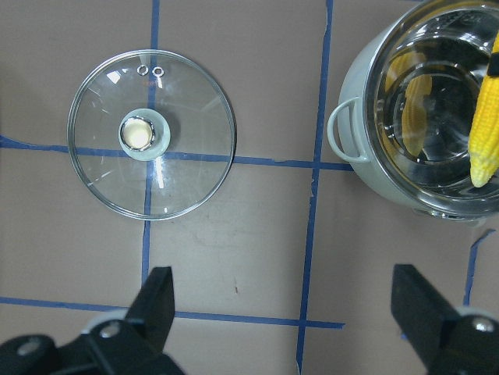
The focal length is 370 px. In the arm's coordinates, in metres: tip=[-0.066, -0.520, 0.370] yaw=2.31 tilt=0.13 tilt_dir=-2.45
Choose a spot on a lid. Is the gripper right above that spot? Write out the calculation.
Lid: pixel (139, 134)
Where the gripper would land: (268, 194)
Offset right in the image ≈ -0.161 m
Offset up in the image ≈ 0.083 m
Image right, in the arm's axes = (cos(yaw), sin(yaw)) = (cos(2.31), sin(2.31)) = (-0.674, 0.739)
Image up, in the arm's axes = (-sin(yaw), cos(yaw)) = (-0.739, -0.674)
Move = offset right · image right + offset up · image up = -0.161 · (-0.674, 0.739) + 0.083 · (-0.739, -0.674) = (0.047, -0.175) m
New position = tip + move = (-0.066, -0.520) + (0.047, -0.175) = (-0.019, -0.695) m
Distance to move = √(0.047² + (-0.175)²) = 0.181 m
Lined up (within 0.02 m)? 0.181 ≥ 0.02, so no
